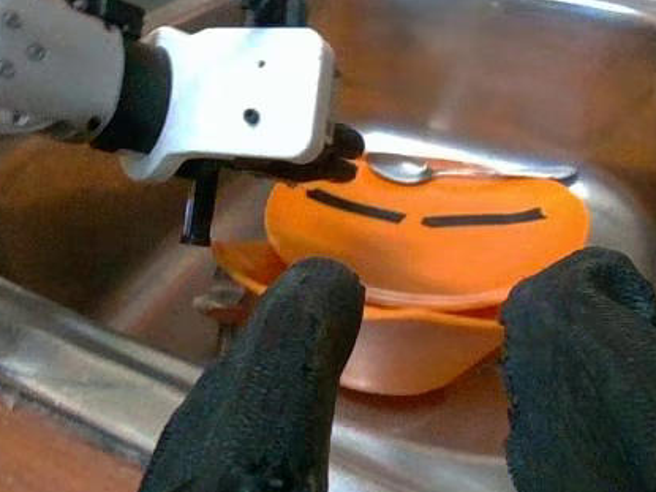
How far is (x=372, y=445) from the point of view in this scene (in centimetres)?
16.7

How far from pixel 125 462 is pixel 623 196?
39.2cm

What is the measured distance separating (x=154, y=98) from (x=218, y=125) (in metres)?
0.031

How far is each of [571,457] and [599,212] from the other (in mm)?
419

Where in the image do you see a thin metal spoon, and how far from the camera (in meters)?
(467, 171), 0.497 meters

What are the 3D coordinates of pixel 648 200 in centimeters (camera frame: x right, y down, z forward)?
(22.5, -3.2, 42.7)

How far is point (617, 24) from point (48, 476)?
41.4 centimetres

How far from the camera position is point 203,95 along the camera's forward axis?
245 mm

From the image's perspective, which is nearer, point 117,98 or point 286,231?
point 117,98

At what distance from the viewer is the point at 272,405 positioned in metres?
0.069

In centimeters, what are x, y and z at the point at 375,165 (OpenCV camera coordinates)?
(3.8, -6.5, 51.0)

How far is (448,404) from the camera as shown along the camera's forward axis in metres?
0.350

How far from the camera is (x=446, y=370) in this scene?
0.326m

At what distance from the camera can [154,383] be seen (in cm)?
18.9

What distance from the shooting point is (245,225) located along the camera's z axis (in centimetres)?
47.1

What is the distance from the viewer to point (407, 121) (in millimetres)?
524

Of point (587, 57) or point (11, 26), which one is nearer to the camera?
point (11, 26)

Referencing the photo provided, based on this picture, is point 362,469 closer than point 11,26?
Yes
